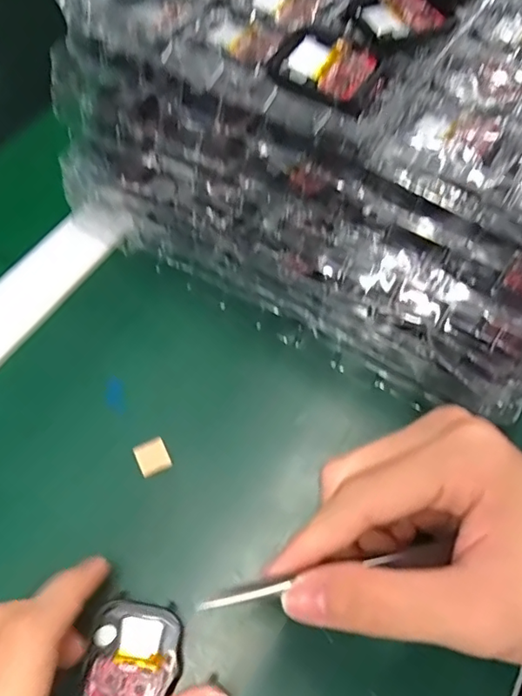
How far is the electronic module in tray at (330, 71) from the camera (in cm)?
23.0
